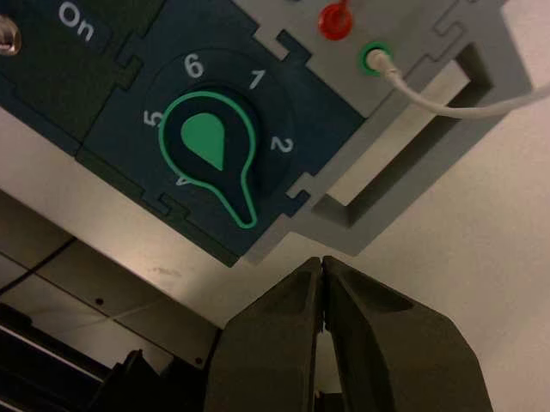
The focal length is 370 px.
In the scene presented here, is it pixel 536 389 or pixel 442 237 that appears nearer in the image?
pixel 442 237

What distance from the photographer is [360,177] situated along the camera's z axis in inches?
9.96

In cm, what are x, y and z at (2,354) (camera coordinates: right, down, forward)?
(-23.5, 12.8, 32.9)

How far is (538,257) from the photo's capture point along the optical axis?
0.910 ft

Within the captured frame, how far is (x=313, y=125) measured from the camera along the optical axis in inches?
6.69

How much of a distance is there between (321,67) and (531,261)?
0.24 m

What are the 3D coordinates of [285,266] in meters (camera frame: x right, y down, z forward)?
(0.010, 0.051, 0.307)

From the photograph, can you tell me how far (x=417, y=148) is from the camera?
0.18 m

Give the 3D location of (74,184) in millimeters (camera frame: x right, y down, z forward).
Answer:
(-157, -17, 298)

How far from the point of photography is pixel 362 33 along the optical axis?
0.15 metres

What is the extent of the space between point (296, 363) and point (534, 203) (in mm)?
271

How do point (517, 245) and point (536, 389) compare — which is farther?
point (536, 389)

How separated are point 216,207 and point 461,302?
23.6 centimetres

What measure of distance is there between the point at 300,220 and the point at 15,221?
16.59 inches

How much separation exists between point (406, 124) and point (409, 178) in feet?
0.26

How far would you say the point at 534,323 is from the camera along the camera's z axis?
0.30 meters

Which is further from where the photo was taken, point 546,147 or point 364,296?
point 546,147

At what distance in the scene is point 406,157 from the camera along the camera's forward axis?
0.18 metres

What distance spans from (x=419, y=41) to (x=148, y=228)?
0.797 feet

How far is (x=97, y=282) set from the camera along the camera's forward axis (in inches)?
18.52

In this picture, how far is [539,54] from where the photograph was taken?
0.719 ft

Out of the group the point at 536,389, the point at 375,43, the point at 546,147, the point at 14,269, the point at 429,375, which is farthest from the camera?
the point at 14,269

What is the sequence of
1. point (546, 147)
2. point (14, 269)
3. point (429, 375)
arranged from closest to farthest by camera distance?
1. point (429, 375)
2. point (546, 147)
3. point (14, 269)
